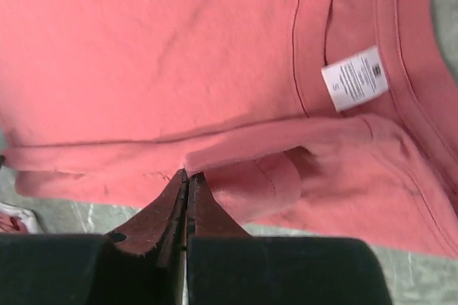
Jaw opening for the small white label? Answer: Maybe 0.032 m.
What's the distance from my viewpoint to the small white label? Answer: Maybe 0.181 m.
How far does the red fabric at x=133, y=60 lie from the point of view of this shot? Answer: Roughly 0.304 m.
